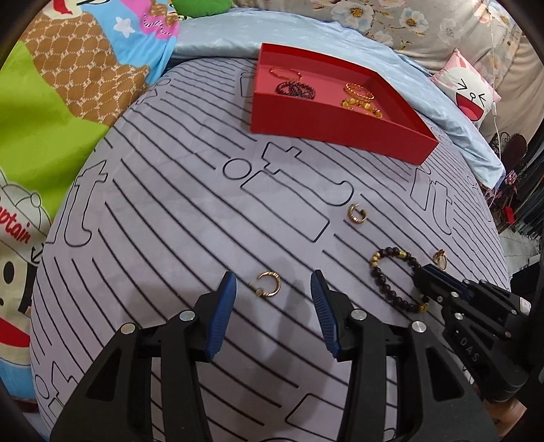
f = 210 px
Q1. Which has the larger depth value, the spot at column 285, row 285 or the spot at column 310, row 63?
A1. I'd go with the spot at column 310, row 63.

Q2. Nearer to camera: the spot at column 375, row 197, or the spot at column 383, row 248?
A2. The spot at column 383, row 248, I think.

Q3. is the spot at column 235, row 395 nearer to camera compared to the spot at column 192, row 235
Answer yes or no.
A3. Yes

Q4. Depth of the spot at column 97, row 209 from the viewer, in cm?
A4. I'd estimate 13.7 cm.

